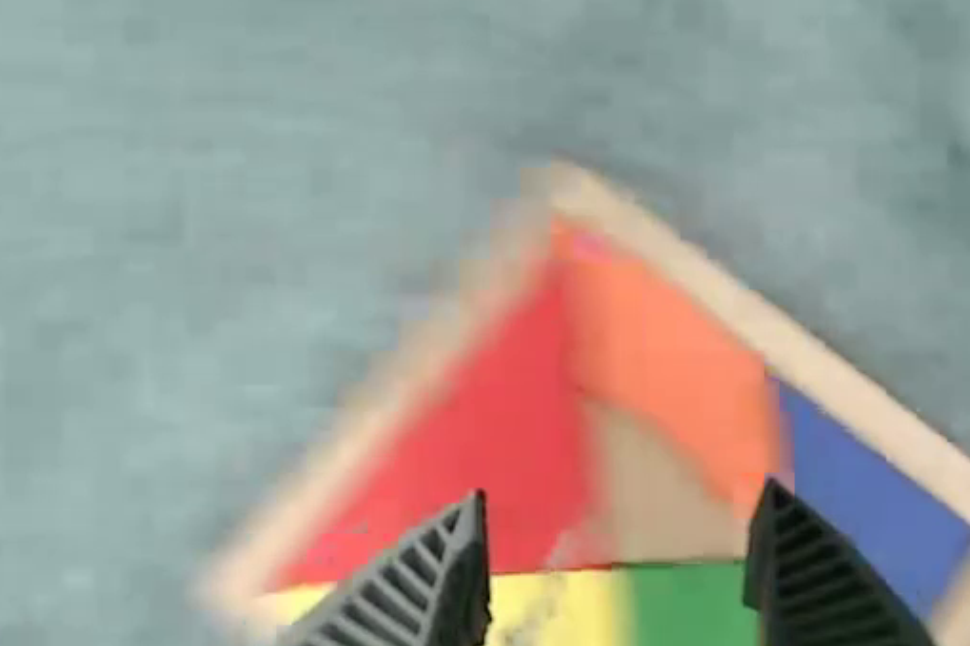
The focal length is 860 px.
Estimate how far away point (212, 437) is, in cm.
19.1
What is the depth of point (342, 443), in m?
0.181
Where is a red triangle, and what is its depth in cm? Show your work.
Position in the image: (502, 429)
Endpoints: (412, 421), (554, 545)
Size in pixels = √((554 − 412)² + (545 − 421)²) = 189 px
True size ≈ 3.9 cm
Distance = focal length × true size ÷ size in pixels = 860 × 3.9 ÷ 189 = 17.7 cm
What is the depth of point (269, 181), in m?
0.200
